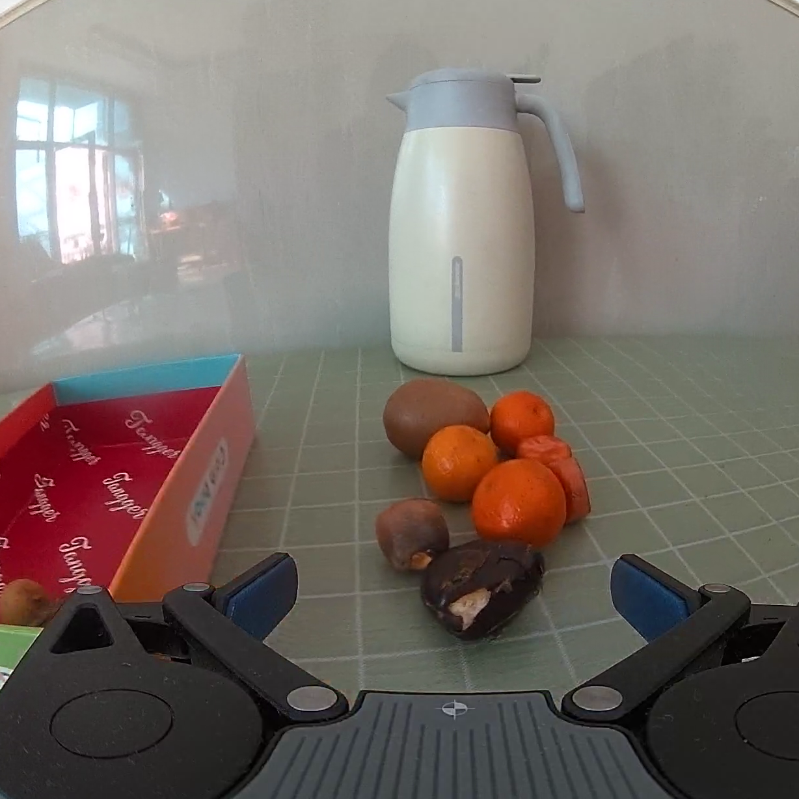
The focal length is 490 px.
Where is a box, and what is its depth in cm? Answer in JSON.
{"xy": [110, 477], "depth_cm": 25.7}
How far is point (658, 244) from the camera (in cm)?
50.5
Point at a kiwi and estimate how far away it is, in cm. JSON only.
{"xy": [421, 406], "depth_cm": 26.5}
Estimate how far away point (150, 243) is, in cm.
42.2
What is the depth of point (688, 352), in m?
0.479
